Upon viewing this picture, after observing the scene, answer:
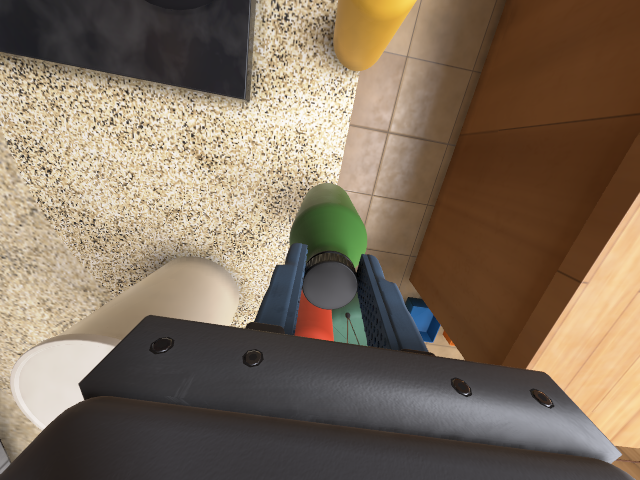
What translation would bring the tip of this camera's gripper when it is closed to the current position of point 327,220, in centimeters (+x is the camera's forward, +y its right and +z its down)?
(3.0, -0.2, -2.9)

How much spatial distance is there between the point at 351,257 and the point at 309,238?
3.4 cm

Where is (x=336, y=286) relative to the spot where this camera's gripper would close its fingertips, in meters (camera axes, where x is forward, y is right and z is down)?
(-0.012, 0.002, 0.013)

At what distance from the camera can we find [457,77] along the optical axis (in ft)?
3.654

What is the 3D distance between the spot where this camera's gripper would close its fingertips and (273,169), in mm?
277

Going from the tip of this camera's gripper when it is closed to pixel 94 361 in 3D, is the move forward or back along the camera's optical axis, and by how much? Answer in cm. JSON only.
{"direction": "forward", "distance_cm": 8.6}

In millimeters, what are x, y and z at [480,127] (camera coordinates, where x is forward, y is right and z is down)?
(1049, 712, -499)

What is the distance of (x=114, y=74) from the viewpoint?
0.315 m

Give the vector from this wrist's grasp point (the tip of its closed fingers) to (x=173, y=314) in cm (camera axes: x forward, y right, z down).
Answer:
(14.7, -19.3, 8.0)

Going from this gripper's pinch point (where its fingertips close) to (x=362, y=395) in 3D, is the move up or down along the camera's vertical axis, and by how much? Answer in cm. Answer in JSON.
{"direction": "down", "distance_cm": 1.9}

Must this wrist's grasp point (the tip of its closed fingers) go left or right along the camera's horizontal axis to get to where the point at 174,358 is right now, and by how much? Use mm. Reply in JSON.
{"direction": "left", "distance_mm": 39}

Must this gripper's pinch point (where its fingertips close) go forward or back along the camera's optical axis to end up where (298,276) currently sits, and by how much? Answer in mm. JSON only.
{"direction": "back", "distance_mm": 39}

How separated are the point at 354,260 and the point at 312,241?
3.6cm

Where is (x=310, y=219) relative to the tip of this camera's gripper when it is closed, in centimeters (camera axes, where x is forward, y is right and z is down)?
(3.6, -1.5, -3.1)

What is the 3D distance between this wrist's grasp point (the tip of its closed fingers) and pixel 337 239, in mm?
24

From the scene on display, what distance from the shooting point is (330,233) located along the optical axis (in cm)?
17.3

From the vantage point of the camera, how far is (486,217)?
0.928m

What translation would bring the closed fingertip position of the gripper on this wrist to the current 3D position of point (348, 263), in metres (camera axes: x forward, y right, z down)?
(-0.010, 0.010, 0.000)

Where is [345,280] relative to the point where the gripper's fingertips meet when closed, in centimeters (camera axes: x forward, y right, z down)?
(-1.3, 0.7, 0.9)

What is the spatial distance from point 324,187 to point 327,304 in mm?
177
